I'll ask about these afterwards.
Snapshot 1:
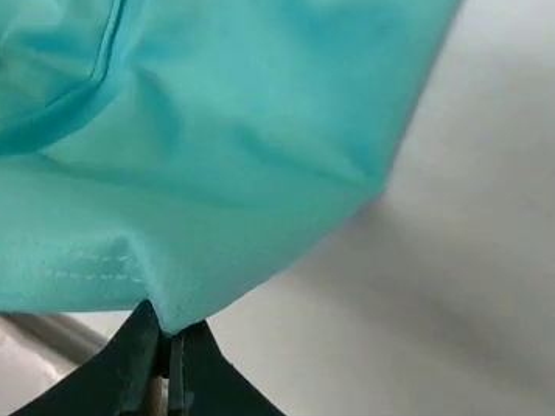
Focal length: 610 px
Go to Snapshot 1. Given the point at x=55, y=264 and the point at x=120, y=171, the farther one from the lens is the point at x=120, y=171.
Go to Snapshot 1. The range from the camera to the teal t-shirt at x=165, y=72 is 9.3in.
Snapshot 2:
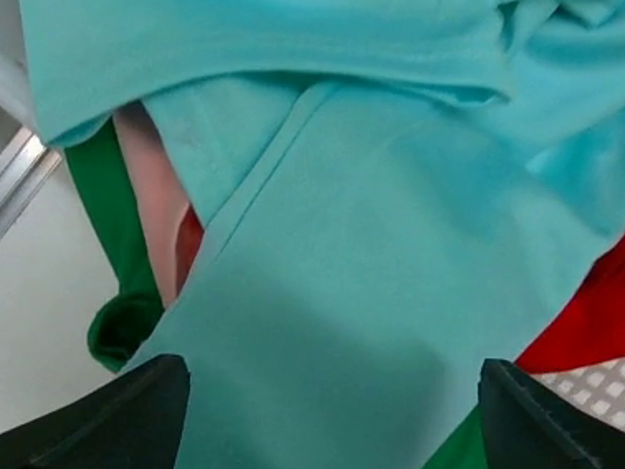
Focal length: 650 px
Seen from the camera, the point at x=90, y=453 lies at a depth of 3.8in.
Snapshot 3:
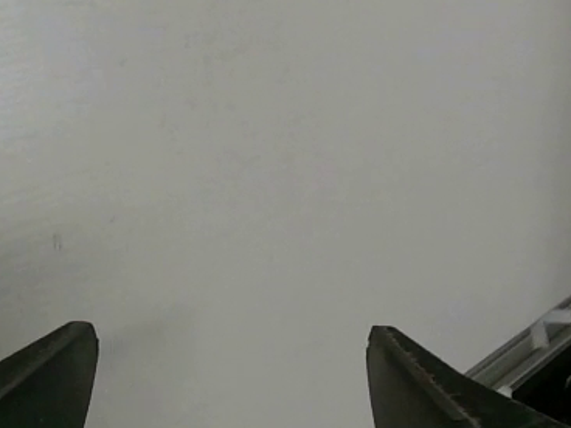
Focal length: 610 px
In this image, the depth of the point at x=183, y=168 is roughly 10.9in.
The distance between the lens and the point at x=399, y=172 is 14.7in.
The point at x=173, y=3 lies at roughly 10.3in from the camera.
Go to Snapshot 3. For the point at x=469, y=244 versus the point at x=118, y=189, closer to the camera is the point at x=118, y=189.
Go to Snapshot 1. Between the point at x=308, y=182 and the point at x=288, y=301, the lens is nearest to the point at x=308, y=182.
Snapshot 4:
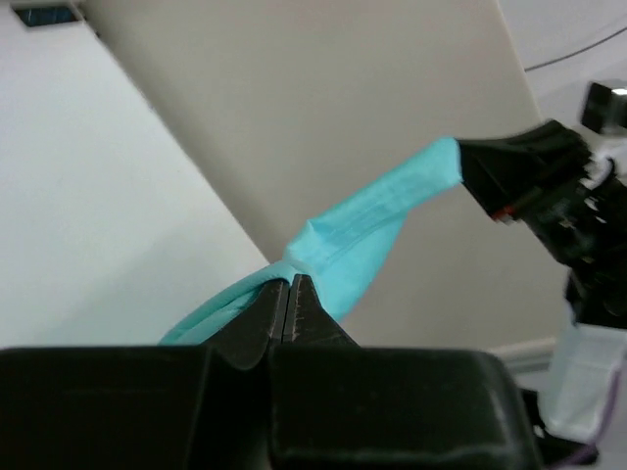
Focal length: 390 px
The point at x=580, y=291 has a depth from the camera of 15.9in.
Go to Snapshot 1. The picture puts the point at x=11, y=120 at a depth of 8.6in.
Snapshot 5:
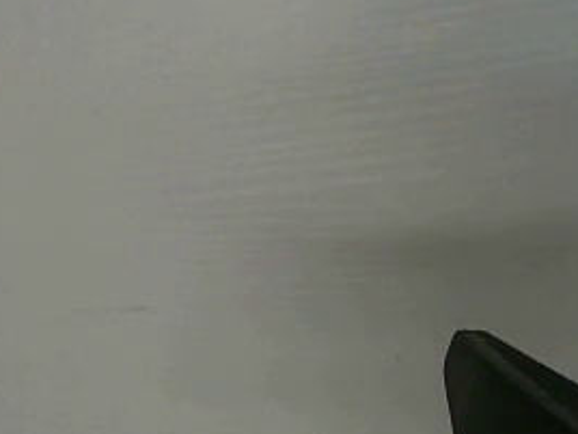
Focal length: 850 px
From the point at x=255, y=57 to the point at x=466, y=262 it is 4.0in.
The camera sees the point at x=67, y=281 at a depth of 13.4in.
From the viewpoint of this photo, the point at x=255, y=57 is 11.4in away.
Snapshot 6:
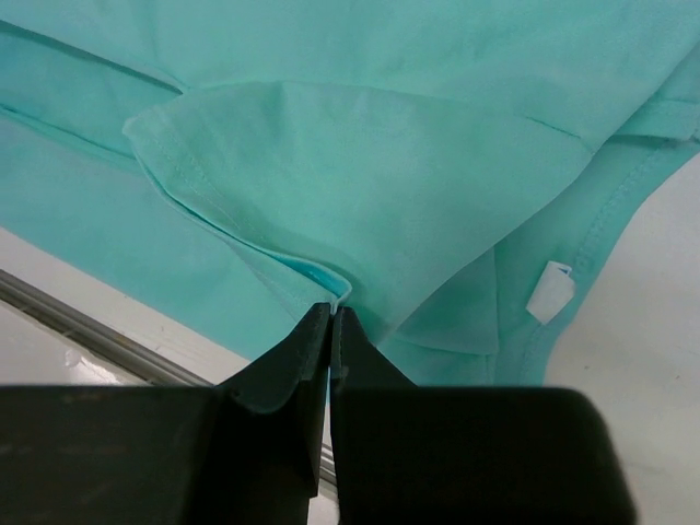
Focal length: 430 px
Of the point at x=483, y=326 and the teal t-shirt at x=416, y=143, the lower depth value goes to the teal t-shirt at x=416, y=143.
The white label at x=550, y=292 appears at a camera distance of 8.7in.
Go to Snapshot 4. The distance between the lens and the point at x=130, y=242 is 22.4in.
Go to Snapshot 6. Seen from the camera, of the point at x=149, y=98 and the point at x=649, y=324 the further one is the point at x=149, y=98.
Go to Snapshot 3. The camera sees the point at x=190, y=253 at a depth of 11.2in.
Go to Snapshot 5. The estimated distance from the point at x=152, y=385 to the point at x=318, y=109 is 5.5in.
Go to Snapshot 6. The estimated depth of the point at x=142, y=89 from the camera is 10.8in.
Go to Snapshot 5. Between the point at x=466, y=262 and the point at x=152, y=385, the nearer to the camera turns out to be the point at x=466, y=262.
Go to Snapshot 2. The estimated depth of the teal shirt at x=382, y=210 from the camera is 7.5in.
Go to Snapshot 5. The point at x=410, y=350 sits 12.4in from the camera.
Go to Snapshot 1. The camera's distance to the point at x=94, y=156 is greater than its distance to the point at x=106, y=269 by 2.9in.
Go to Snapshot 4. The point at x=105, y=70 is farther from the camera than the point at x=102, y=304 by 5.6in.
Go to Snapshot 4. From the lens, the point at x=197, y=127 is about 29.3in away.
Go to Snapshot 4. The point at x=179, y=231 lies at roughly 25.8in from the camera.
